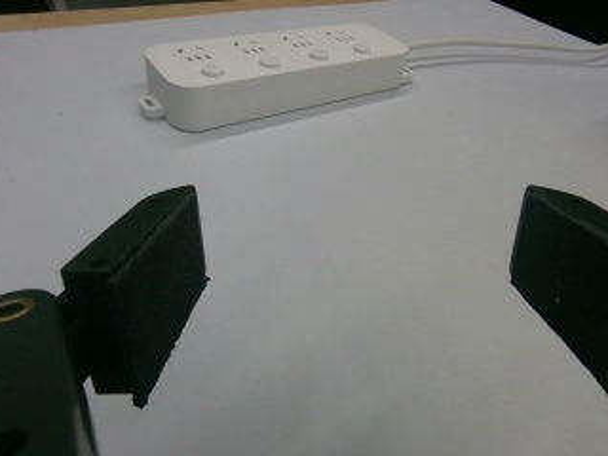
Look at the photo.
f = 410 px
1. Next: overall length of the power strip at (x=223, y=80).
Probably 7.9 inches.
